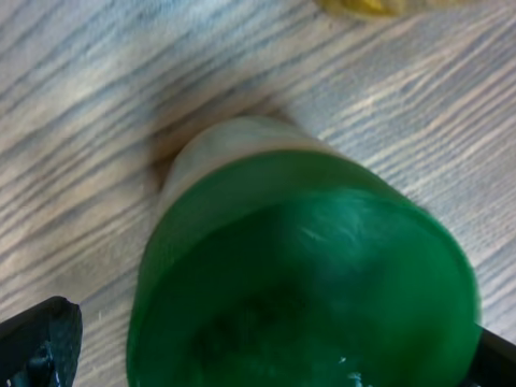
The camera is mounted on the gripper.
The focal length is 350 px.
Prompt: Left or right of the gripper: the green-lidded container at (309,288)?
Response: right

